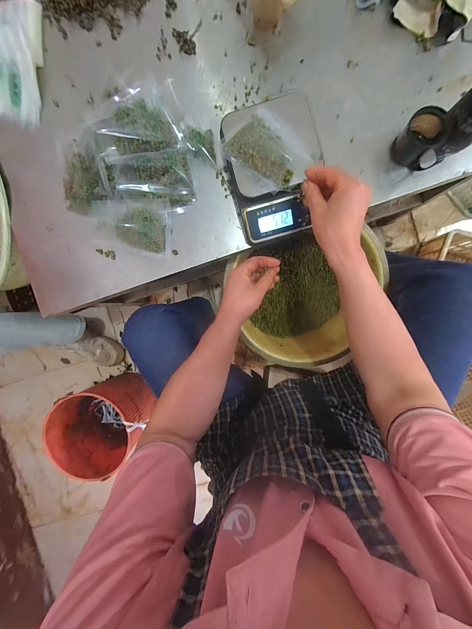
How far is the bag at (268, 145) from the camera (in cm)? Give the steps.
Edges: (237, 126), (301, 182)
True span ≈ 13.4 cm
Span in the image = sqrt((301 - 237)^2 + (182 - 126)^2) = 85 px
Focal length ≈ 230 px
Distance = focal length * true span / span in the image = 230 * 13.4 / 85 = 36.3 cm
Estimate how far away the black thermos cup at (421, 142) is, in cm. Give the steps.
Edges: (422, 107), (422, 171)
True span ≈ 10.8 cm
Span in the image = 171 - 107 = 64 px
Distance = focal length * true span / span in the image = 230 * 10.8 / 64 = 38.8 cm
